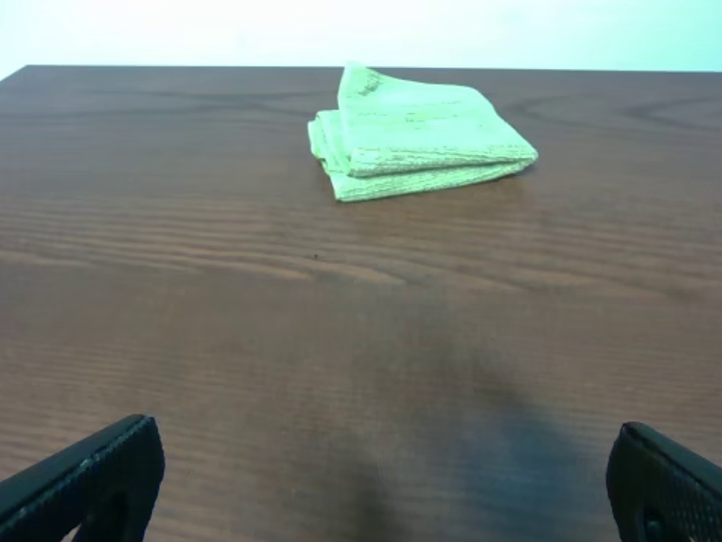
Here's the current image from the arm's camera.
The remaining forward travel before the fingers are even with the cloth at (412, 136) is 31.4 cm.
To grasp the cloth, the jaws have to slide right.
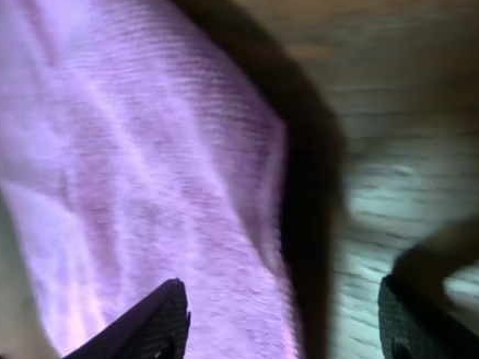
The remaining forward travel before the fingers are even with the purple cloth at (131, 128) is 6.5 cm.
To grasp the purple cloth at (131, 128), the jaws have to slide left.
